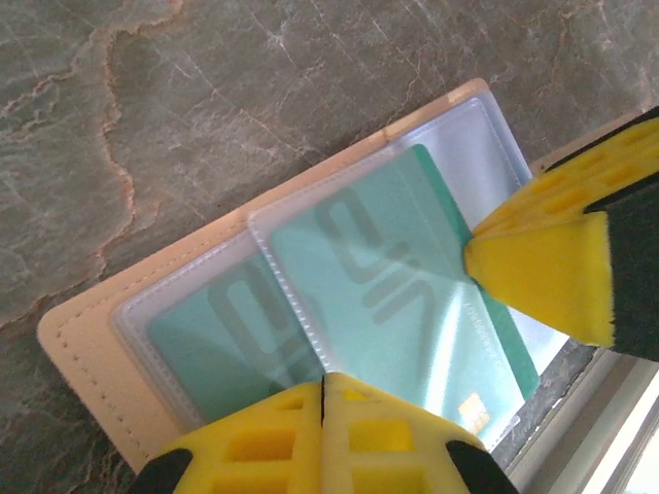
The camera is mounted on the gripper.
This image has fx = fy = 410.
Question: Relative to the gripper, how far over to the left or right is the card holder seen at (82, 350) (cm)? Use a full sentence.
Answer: For the fingers to line up with the card holder seen at (82, 350), the hand should shift 4.9 cm left.

